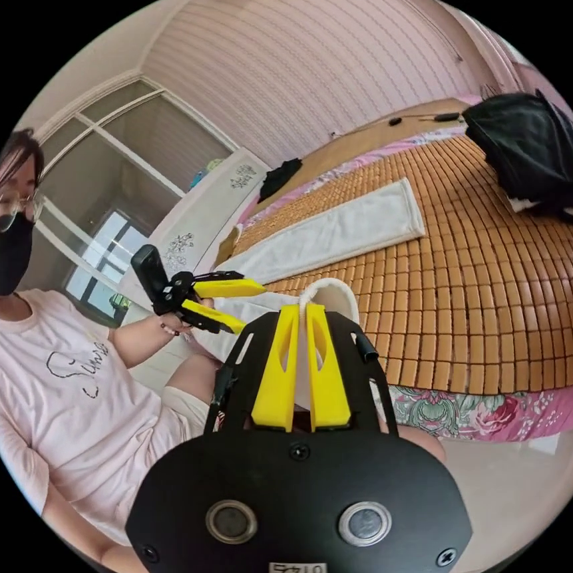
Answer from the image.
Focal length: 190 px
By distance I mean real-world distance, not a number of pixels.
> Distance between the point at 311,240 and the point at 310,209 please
Approximately 244 millimeters.
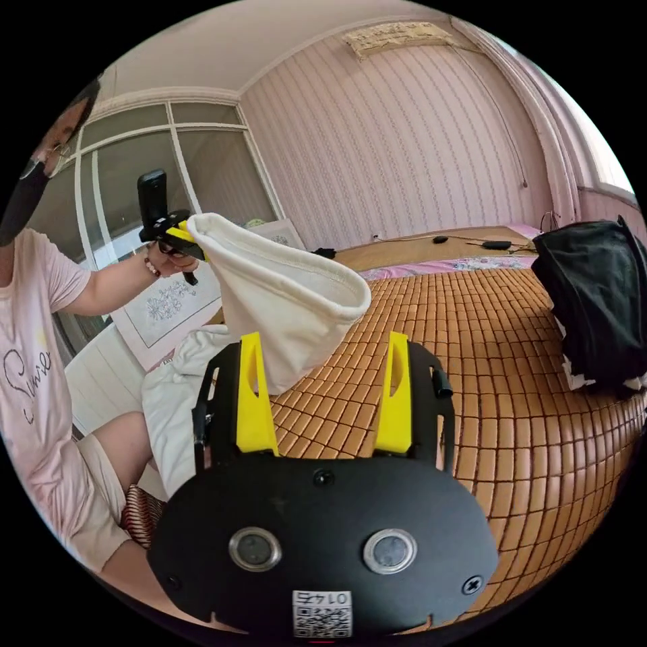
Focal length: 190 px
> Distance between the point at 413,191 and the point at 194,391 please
Approximately 1851 millimeters.
